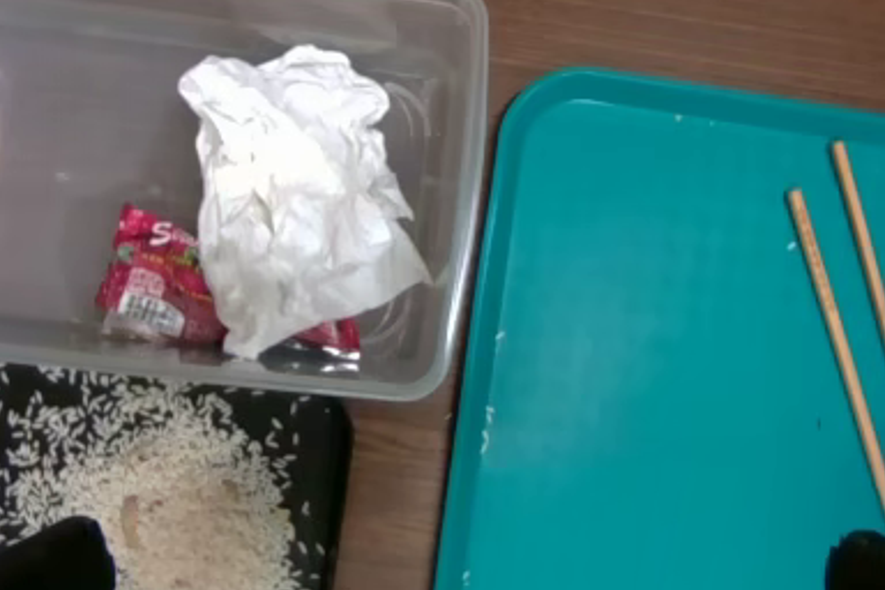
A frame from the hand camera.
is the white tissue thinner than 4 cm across no
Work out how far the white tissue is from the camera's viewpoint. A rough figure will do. around 38 cm
